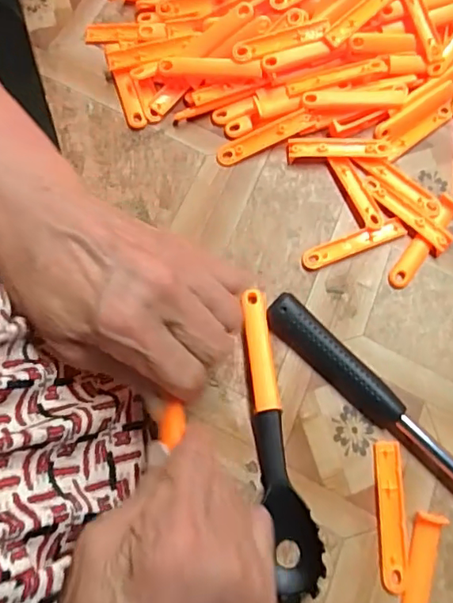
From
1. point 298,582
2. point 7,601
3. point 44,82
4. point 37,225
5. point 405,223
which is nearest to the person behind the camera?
point 7,601

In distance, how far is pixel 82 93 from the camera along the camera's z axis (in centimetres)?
39.3

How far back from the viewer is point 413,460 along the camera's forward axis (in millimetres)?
321

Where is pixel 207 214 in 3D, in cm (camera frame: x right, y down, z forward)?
(-1.3, -6.2, 36.6)

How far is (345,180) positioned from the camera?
1.190 feet

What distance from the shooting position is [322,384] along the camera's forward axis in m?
0.34

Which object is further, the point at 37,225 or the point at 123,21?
the point at 123,21

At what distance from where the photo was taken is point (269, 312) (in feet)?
1.11

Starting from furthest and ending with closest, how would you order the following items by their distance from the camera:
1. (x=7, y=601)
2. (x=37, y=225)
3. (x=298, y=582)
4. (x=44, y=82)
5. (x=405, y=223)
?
(x=44, y=82) → (x=405, y=223) → (x=298, y=582) → (x=37, y=225) → (x=7, y=601)

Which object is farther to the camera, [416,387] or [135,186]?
[135,186]

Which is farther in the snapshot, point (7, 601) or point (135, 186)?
point (135, 186)

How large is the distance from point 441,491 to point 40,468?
22.0cm

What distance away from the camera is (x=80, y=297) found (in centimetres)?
25.2

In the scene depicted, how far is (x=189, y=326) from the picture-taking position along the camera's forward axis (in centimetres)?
26.5

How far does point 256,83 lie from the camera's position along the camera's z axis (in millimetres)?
370

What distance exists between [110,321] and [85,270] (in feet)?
0.09

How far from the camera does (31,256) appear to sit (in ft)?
0.84

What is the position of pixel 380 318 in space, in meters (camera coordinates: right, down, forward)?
(0.103, 0.010, 0.341)

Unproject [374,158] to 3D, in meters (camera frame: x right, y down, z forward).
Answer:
(0.108, -0.105, 0.361)

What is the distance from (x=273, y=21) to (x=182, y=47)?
0.07 m

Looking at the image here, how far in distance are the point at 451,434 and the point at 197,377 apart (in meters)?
0.17

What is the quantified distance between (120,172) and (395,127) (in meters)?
0.20

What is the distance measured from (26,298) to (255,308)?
13.6 cm
